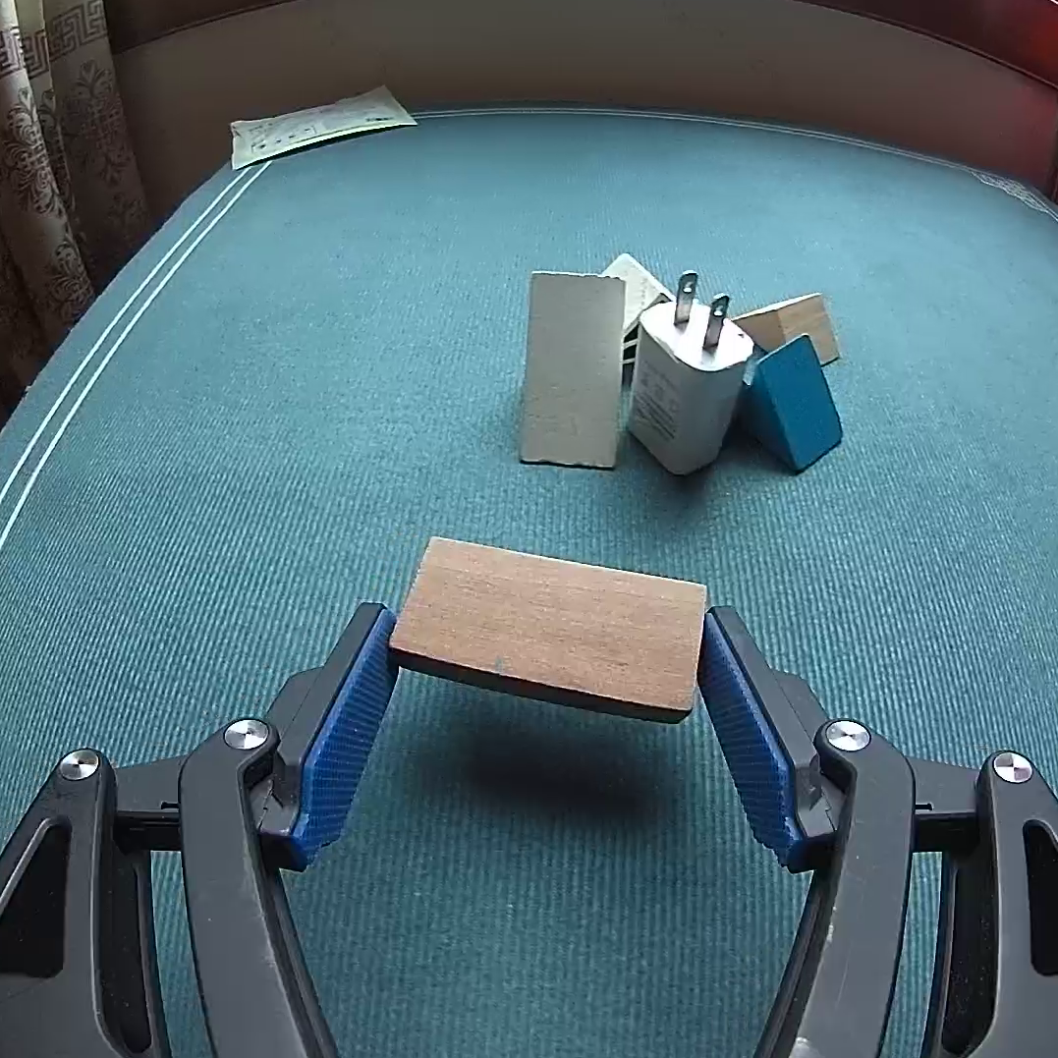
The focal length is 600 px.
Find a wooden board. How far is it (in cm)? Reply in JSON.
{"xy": [533, 626], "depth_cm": 11.3}
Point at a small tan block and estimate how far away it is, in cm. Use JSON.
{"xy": [801, 315], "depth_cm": 21.7}
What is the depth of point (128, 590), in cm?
14.9
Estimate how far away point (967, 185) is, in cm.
40.6
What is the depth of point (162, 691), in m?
0.130
